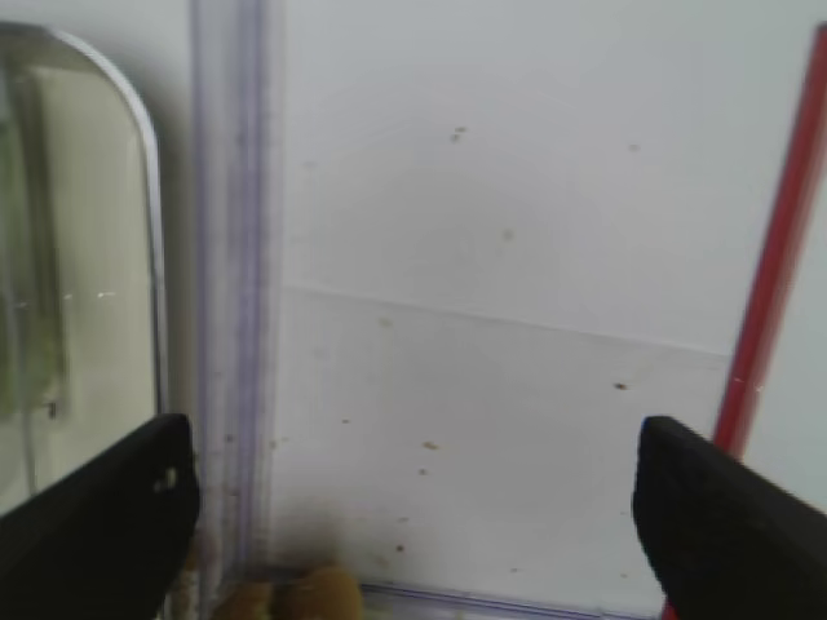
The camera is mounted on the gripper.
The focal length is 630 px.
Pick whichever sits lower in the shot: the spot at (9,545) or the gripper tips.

In the shot, the spot at (9,545) appears lower than the gripper tips.

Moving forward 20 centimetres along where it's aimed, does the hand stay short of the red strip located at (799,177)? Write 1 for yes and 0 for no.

0

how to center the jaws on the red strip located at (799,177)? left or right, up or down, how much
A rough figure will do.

12 centimetres right and 3 centimetres up, roughly.

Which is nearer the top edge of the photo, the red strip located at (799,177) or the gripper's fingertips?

The red strip located at (799,177) is closer to the top edge than the gripper's fingertips.

